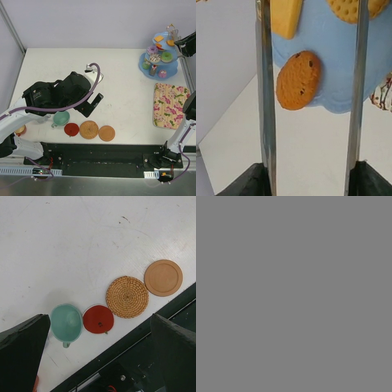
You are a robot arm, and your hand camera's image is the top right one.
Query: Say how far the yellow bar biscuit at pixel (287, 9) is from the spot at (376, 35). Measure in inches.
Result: The real-world distance between the yellow bar biscuit at pixel (287, 9) and the spot at (376, 35) is approximately 3.3 in.
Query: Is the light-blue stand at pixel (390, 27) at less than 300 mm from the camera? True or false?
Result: true
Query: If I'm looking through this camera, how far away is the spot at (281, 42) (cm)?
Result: The depth of the spot at (281, 42) is 26.9 cm.
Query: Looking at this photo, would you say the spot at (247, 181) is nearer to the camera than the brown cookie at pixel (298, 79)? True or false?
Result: true
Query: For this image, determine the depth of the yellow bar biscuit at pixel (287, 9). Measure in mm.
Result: The yellow bar biscuit at pixel (287, 9) sits 251 mm from the camera.
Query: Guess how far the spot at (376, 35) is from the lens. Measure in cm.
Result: Along the camera's viewing axis, the spot at (376, 35) is 18.9 cm out.
